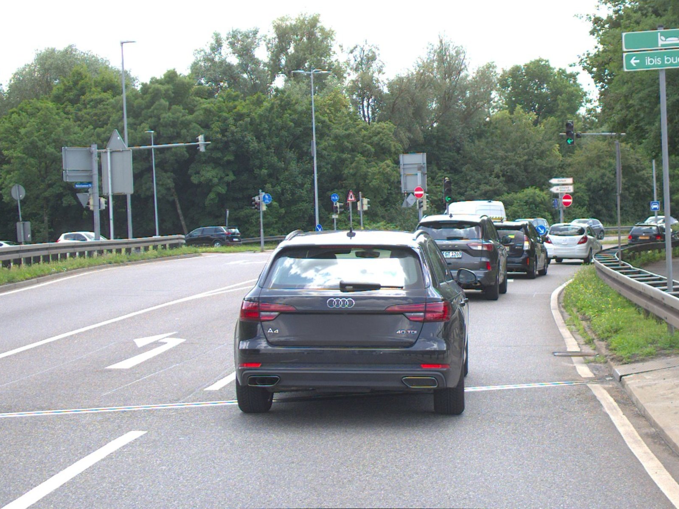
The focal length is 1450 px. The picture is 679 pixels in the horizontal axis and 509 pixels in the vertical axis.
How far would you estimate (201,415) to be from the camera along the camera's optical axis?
11.6m

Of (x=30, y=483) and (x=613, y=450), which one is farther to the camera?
(x=613, y=450)

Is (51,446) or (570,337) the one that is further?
(570,337)

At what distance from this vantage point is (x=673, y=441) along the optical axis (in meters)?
10.0

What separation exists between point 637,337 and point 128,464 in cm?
926

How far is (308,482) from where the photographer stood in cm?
853

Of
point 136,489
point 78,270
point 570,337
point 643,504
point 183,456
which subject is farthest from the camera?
point 78,270

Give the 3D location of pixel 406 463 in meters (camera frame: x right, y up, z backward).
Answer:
(0.42, -1.32, -9.23)

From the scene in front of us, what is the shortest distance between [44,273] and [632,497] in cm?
2724

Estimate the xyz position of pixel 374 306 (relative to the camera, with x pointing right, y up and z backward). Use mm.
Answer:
(251, -368, -10293)

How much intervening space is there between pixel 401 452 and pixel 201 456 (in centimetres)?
134

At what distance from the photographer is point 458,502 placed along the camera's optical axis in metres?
7.87

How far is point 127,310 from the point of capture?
24311 mm

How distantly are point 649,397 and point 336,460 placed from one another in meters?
3.95

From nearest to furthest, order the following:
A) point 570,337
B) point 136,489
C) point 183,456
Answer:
point 136,489, point 183,456, point 570,337

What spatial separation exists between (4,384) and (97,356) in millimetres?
2772

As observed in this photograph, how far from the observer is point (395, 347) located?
1021 centimetres

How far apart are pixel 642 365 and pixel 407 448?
5.27m

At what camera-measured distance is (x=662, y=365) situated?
14390 mm

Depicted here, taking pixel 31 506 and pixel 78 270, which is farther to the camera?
pixel 78 270

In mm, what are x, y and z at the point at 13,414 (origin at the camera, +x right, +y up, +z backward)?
(-2585, -1262, -11570)

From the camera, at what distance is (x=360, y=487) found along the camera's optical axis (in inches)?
331

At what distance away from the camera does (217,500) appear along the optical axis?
7.93m
